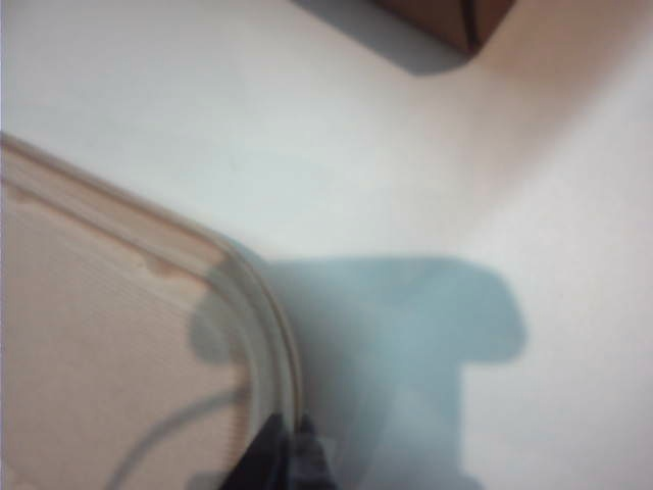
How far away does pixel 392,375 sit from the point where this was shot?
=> 0.125 m
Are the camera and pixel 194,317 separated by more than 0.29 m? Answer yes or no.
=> no
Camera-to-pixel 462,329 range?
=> 0.120 m
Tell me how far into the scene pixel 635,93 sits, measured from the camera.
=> 0.110 m
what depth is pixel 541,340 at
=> 0.114 m
